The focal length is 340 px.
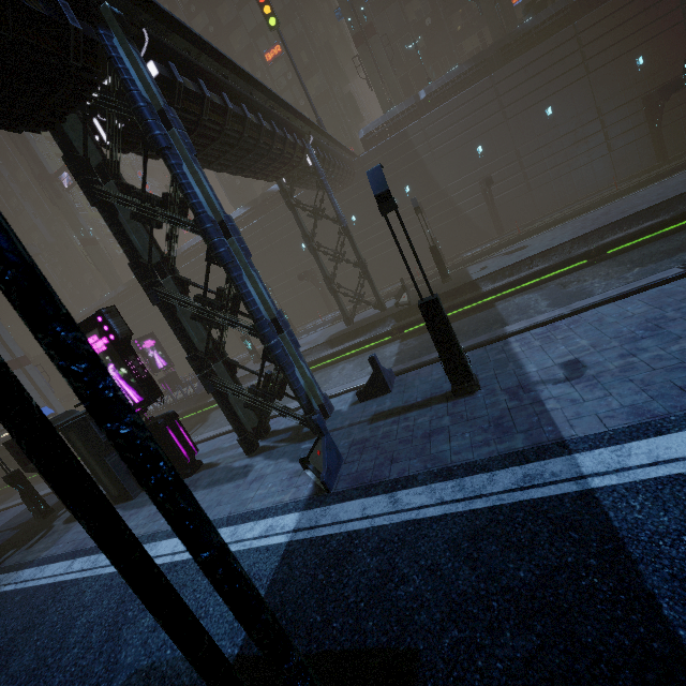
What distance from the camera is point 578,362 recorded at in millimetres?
7352

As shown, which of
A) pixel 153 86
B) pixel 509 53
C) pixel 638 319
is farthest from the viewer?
pixel 509 53

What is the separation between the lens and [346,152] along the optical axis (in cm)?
2934

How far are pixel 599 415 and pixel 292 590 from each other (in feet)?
18.8

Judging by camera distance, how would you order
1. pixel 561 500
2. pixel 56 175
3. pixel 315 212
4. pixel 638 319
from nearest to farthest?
pixel 561 500 → pixel 638 319 → pixel 315 212 → pixel 56 175

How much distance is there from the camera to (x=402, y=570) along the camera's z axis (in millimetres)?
4773

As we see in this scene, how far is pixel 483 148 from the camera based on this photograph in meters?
29.3

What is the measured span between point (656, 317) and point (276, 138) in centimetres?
1586

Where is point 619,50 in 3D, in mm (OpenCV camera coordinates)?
(20205, -21382, 25109)

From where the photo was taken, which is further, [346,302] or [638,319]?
[346,302]

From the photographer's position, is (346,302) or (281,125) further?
(346,302)

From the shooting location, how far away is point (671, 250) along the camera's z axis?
13.2 m

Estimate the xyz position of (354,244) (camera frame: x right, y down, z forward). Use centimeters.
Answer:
(71, -620, 2167)

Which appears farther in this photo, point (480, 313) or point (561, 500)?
point (480, 313)

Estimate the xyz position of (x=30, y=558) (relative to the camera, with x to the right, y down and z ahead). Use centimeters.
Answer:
(-1055, 730, 1159)

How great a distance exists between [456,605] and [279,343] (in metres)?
7.09

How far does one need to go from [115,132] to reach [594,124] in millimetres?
33178

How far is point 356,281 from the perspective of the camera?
35.9 metres

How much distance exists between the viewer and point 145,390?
10938 millimetres

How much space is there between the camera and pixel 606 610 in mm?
3361

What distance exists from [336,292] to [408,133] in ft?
58.0

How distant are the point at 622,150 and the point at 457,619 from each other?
36168 millimetres

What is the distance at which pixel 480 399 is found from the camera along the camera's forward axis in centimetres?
781
